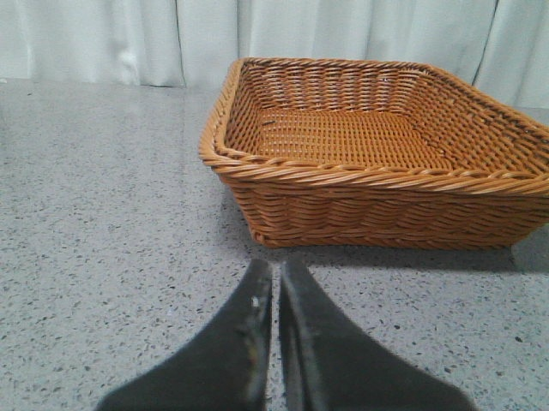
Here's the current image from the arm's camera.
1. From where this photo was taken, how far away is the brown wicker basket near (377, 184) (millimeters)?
214
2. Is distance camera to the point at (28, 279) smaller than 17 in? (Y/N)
Y.
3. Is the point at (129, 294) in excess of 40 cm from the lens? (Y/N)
N.
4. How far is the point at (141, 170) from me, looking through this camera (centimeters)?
36.4
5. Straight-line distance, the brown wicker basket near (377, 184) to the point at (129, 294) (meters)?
0.142
